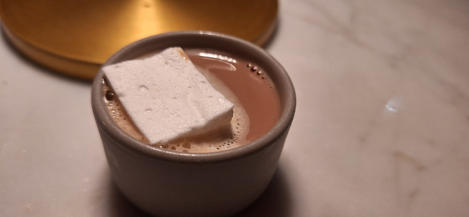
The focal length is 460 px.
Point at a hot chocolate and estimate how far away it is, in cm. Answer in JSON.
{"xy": [233, 88], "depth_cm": 20.5}
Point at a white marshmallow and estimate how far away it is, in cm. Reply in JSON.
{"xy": [168, 96], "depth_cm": 17.8}
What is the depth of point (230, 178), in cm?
16.5
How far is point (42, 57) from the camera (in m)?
0.260
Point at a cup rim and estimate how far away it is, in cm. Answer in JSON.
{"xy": [190, 156], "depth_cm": 15.4}
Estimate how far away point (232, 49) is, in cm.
21.6
